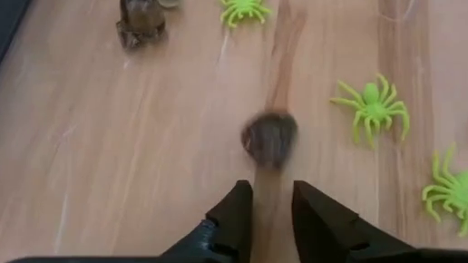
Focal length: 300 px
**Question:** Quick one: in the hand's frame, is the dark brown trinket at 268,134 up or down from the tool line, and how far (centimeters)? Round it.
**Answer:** You'd move 2cm up.

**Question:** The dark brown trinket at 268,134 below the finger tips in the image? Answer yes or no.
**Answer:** No.

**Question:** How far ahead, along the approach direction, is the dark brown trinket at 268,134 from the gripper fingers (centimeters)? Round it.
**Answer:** Something like 1cm.

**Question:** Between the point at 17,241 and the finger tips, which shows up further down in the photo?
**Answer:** In the photo, the point at 17,241 appears further down.

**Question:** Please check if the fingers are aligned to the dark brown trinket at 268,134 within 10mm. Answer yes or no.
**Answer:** No

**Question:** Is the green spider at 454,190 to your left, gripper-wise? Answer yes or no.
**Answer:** No

